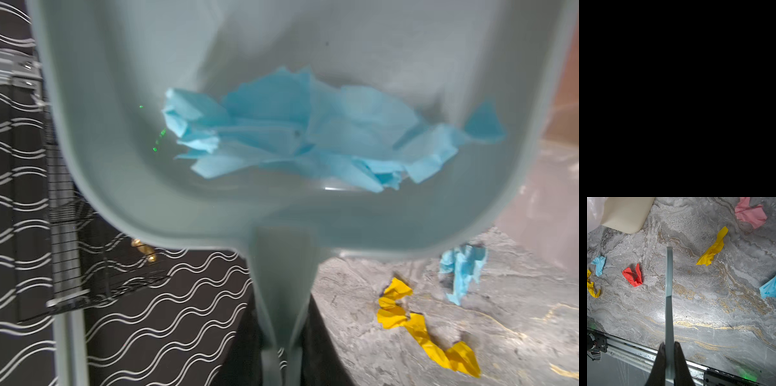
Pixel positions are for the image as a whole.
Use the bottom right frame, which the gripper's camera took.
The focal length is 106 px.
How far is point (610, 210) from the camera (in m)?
0.209
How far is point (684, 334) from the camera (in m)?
0.303
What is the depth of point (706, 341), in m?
0.278
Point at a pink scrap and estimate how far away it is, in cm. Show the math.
Pixel: (750, 213)
Opposite edges: (737, 204), (765, 221)
Apparent size = √((765 - 737)² + (221 - 204)²) = 33 px
Real size ≈ 6.0 cm
Depth = focal length · real size / apparent size = 106 · 6.0 / 33 = 19.3 cm
